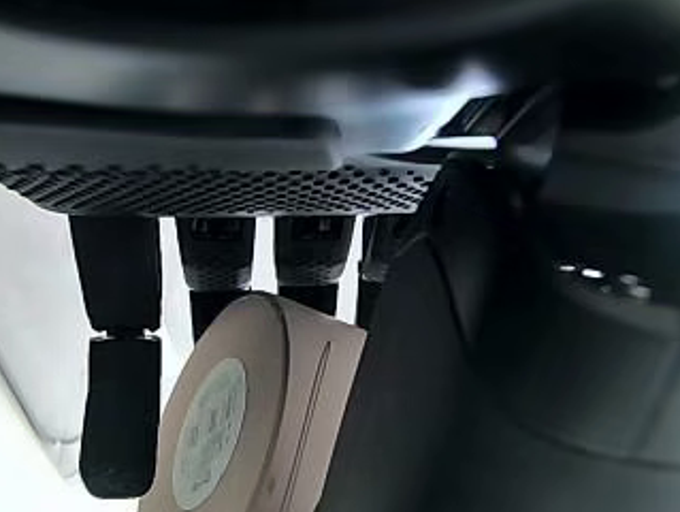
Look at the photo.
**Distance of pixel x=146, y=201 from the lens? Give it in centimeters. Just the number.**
9.9

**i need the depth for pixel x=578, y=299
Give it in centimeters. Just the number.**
5.4

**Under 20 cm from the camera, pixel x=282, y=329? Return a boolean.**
true

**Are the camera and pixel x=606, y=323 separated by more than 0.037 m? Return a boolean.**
true

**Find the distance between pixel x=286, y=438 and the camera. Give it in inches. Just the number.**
4.4

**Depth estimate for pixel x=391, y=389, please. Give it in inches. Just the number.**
2.8

